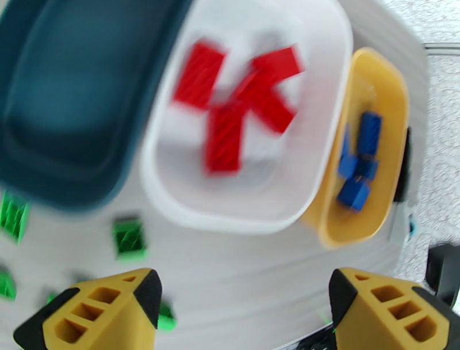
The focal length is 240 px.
If a scanner bar swept this photo starting at its right side, which would it pass over sooner, the smaller green brick seen at 128,232 or the small red studded plastic brick seen at 203,66?
Answer: The small red studded plastic brick
An arrow drawn on the photo from the smaller green brick seen at 128,232 to the small red studded plastic brick seen at 203,66 points which way horizontally, right or left?
Answer: Right
